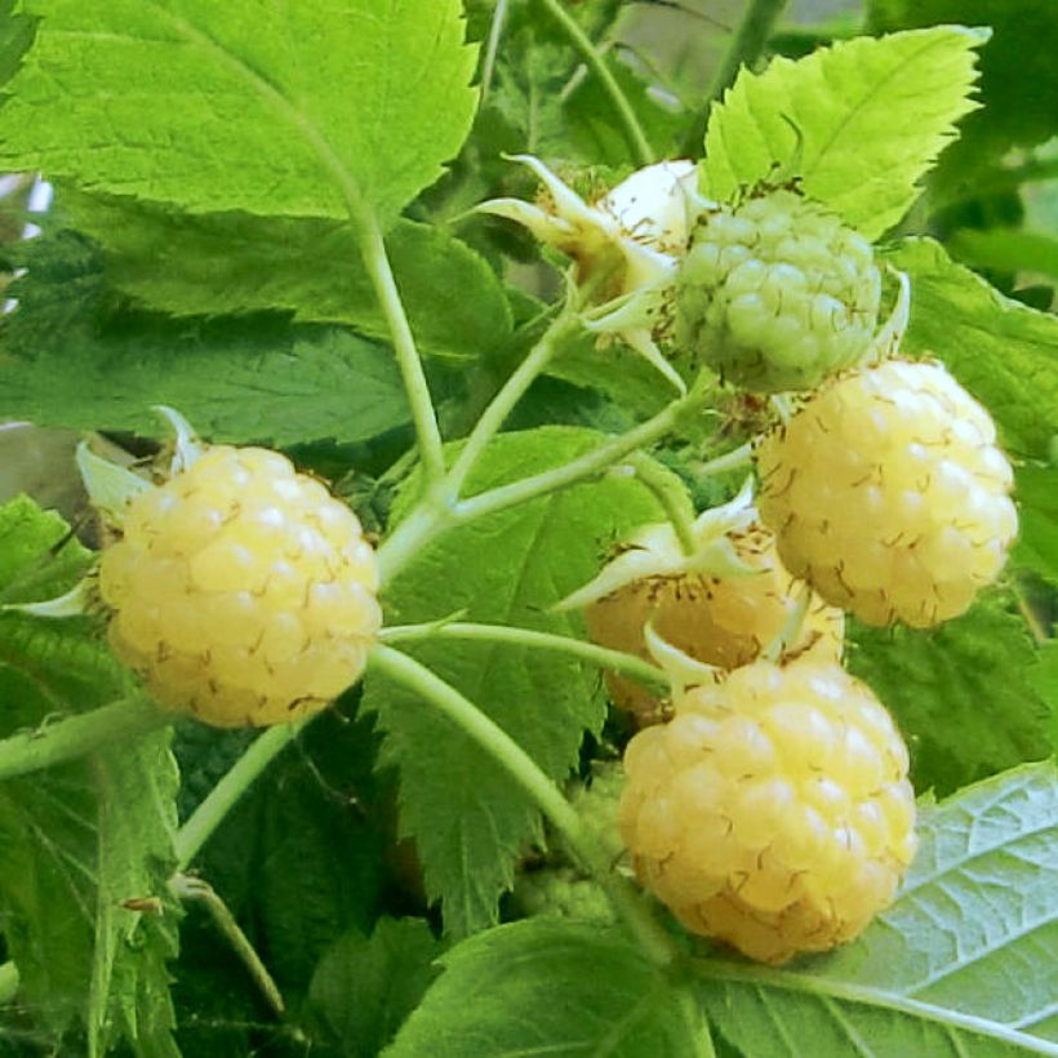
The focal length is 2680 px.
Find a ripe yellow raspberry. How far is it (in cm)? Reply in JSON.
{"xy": [770, 809], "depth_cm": 17.2}
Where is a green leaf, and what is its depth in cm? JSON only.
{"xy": [492, 675], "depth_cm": 21.7}
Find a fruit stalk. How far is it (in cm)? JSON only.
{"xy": [525, 488], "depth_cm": 17.6}
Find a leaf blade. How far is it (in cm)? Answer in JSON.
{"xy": [847, 121], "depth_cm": 19.5}
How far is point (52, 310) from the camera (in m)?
0.236
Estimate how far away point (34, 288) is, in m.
0.238
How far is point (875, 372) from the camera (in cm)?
17.9
